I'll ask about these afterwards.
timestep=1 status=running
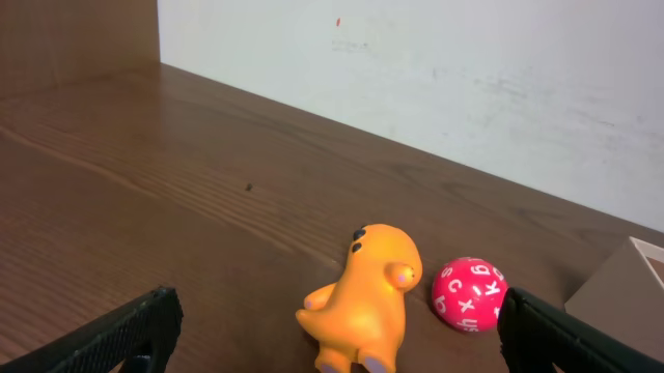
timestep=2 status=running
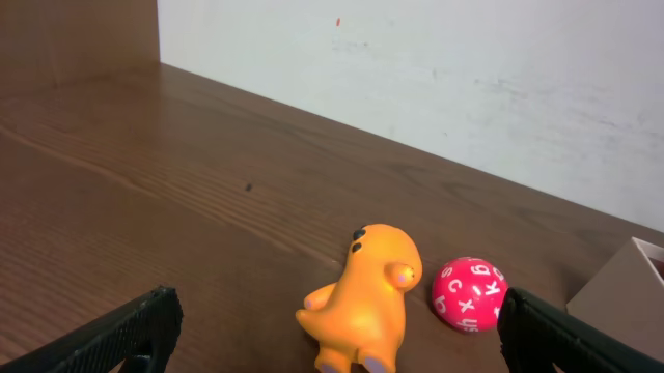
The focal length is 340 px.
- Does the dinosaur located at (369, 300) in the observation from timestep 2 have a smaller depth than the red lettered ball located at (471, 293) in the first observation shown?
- yes
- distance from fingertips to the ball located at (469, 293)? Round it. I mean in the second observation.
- about 9 inches
